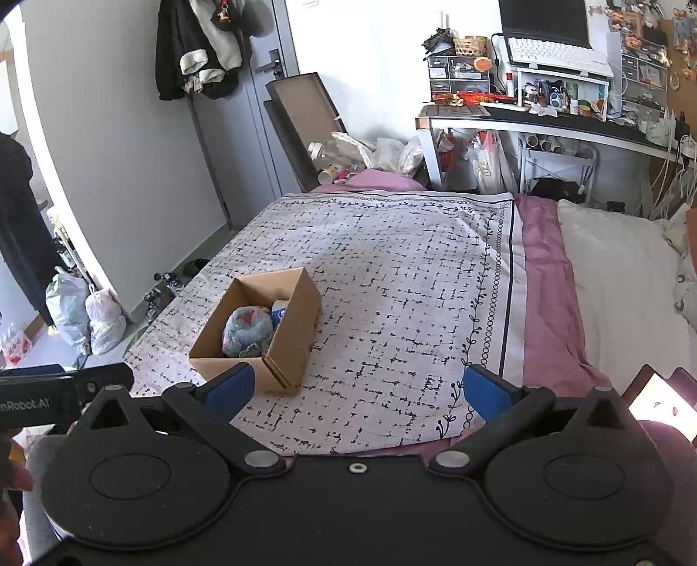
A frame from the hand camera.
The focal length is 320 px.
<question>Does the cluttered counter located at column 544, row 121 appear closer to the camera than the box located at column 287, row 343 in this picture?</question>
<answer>No.</answer>
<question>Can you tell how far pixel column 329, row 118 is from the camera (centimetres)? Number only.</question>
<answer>130.4</answer>
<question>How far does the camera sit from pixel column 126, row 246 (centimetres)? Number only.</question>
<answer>134.5</answer>
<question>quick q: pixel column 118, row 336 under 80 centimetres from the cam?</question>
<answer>No.</answer>
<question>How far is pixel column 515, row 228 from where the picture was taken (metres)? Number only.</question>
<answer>0.705</answer>
